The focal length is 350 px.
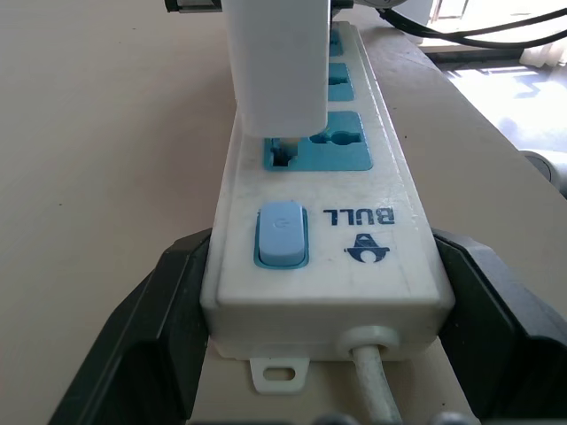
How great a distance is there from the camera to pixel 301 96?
0.280 feet

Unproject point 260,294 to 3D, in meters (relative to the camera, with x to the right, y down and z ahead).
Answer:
(-0.005, 0.018, 0.076)

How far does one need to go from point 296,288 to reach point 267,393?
0.038 meters

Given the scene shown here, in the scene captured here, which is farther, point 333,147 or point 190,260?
point 333,147

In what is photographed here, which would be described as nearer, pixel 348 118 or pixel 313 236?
pixel 313 236

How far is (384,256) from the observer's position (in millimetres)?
83

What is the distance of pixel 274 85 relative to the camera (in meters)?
0.082

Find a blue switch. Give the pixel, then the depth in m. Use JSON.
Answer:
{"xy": [279, 232], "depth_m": 0.085}

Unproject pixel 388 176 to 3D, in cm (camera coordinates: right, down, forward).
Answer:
(3.1, -1.1, 10.3)

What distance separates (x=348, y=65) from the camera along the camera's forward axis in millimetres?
161

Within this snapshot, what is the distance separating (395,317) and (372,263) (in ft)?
0.043

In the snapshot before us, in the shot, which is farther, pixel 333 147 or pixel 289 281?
pixel 333 147

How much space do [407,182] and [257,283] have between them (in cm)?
5.3

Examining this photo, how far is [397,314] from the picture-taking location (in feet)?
0.255

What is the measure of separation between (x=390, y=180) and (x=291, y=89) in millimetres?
40

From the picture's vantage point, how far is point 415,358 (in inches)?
3.94

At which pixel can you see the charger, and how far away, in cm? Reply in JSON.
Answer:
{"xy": [279, 63], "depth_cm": 7.6}

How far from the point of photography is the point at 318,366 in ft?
0.331

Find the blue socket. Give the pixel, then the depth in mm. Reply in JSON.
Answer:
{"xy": [320, 146], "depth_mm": 113}

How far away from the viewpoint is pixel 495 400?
6.6cm
